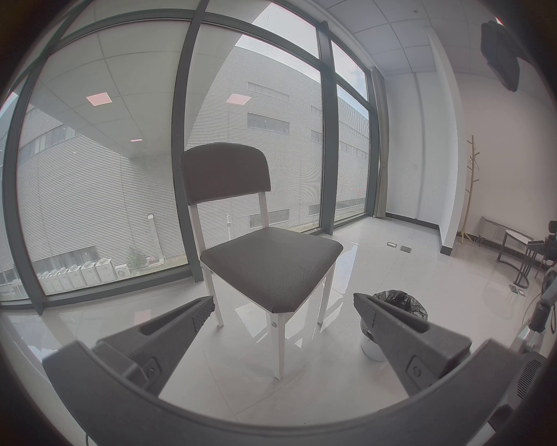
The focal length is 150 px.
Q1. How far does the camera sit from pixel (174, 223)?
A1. about 83.8 cm

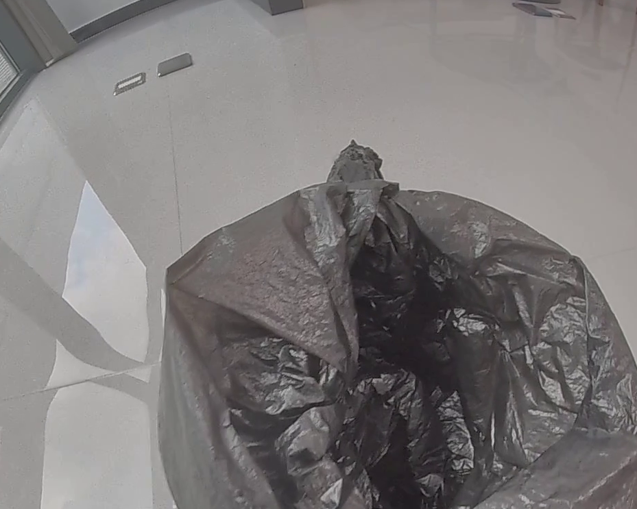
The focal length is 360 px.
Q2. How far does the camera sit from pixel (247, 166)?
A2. about 67.2 cm

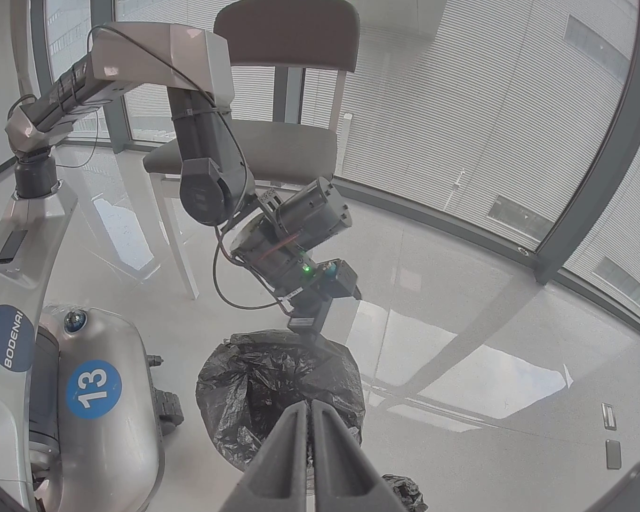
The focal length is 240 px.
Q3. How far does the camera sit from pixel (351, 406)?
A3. about 30.1 cm

